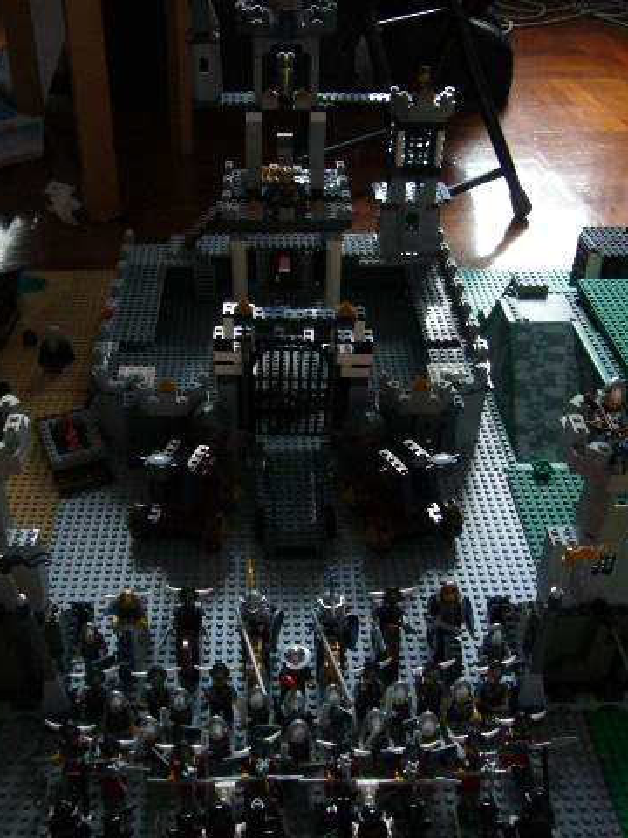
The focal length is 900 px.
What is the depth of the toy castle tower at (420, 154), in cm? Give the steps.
Edges: (423, 71), (409, 256)
Physical size ~ 19.2 cm
Size in the image = sqrt((423 - 409)**2 + (256 - 71)**2) = 186 px
Distance from the camera = focal length * physical size / size in the image = 900 * 19.2 / 186 = 92.9 cm
